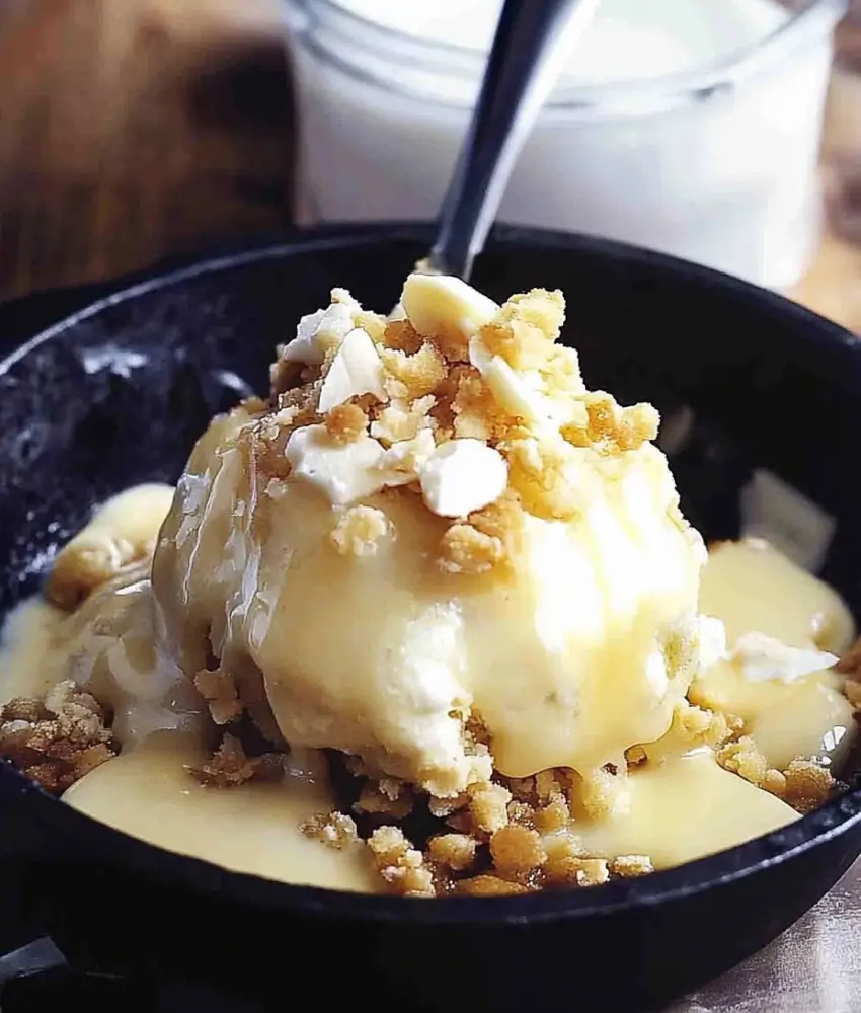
What's the camera depth reading for the scoop of vanilla ice cream, in centimetres? approximately 29.4 centimeters
distance from the crumble topping at (x=449, y=405) to the white almond sliver at (x=336, y=464), in centimetres? approximately 1.9 centimeters
What's the depth to the white almond sliver at (x=336, y=464), in centimetres? approximately 29.5 centimeters
the depth at pixel (x=390, y=576), in centimetres? approximately 29.2 centimeters
